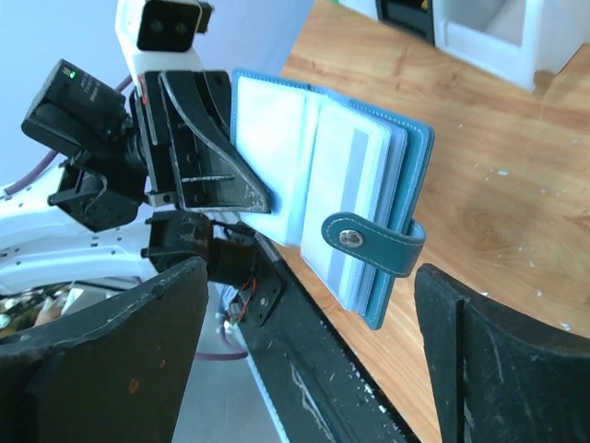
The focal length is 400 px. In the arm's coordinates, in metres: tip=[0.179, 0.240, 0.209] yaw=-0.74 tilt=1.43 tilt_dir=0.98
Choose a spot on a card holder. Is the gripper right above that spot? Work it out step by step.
Card holder: pixel (383, 256)
Going straight down, the gripper lands at: (537, 336)
Gap right in the image ≈ 0.006 m (as if seen from straight overhead; perspective puts the point's pixel left of the landing spot)
Gap up in the image ≈ 0.012 m
Image right, in the arm's axes = (cos(yaw), sin(yaw)) = (cos(-0.74), sin(-0.74)) = (0.738, -0.674)
Image up, in the arm's axes = (-sin(yaw), cos(yaw)) = (0.674, 0.738)
Move = gap right * image right + gap up * image up = 0.006 * (0.738, -0.674) + 0.012 * (0.674, 0.738) = (0.013, 0.005) m
New position = tip + move = (0.179, 0.240) + (0.013, 0.005) = (0.192, 0.245) m
Length of the move = sqrt(0.013^2 + 0.005^2) = 0.014 m
Lined up (within 0.02 m)? 0.014 < 0.02, so yes
